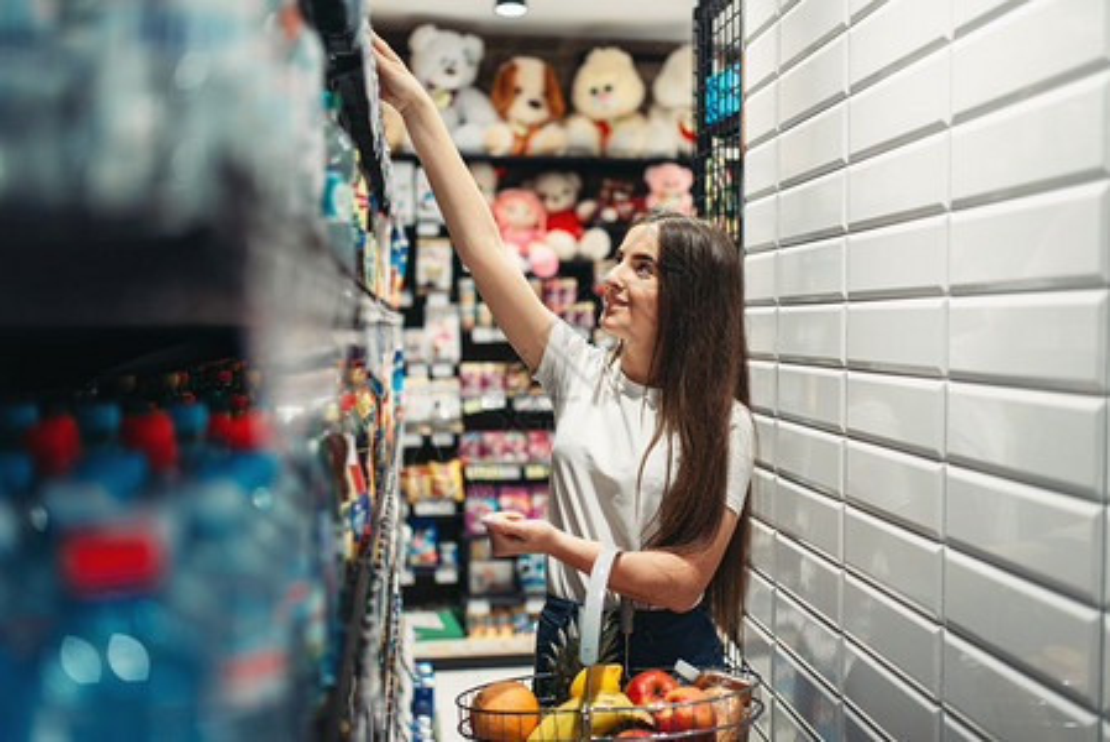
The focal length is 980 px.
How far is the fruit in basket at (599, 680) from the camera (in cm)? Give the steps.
Endpoints: (571, 683), (621, 678)
Actual span ≈ 7.3 cm
Apparent span = √((621 − 571)² + (683 − 678)²) = 50 px
Distance from the camera = focal length × actual span ÷ apparent span = 980 × 7.3 ÷ 50 = 143.1 cm
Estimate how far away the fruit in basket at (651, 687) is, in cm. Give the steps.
Endpoints: (632, 703), (670, 673)
Actual span ≈ 6.7 cm
Apparent span = √((670 − 632)² + (703 − 673)²) = 48 px
Distance from the camera = focal length × actual span ÷ apparent span = 980 × 6.7 ÷ 48 = 136.8 cm
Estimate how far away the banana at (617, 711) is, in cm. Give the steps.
Endpoints: (591, 724), (648, 712)
Actual span ≈ 7.8 cm
Apparent span = √((648 − 591)² + (724 − 712)²) = 58 px
Distance from the camera = focal length × actual span ÷ apparent span = 980 × 7.8 ÷ 58 = 131.8 cm
